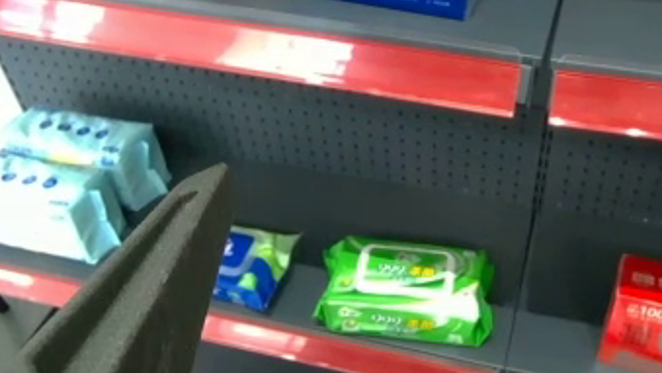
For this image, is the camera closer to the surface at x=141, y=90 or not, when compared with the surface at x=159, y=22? no
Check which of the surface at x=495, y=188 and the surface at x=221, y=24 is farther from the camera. the surface at x=495, y=188
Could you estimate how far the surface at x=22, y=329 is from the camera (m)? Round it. Estimated at 1.36 m.
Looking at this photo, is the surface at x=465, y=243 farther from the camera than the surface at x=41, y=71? no
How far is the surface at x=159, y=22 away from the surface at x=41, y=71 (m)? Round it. It's about 0.57 m.
